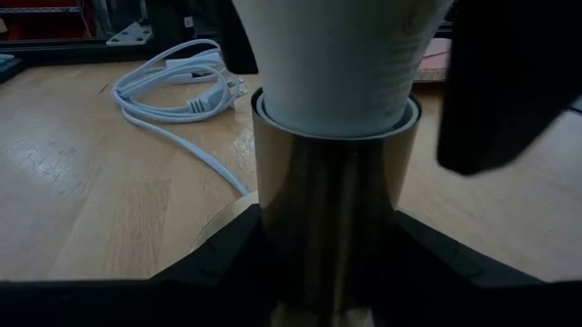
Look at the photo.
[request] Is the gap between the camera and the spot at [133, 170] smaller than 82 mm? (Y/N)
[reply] N
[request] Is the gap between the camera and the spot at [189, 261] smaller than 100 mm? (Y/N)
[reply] Y
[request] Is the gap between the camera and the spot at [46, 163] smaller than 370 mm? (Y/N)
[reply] Y
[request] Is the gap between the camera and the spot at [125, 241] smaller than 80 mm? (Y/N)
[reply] N
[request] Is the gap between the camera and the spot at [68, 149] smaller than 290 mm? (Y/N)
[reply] Y
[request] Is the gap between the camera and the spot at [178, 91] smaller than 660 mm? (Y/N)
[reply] Y
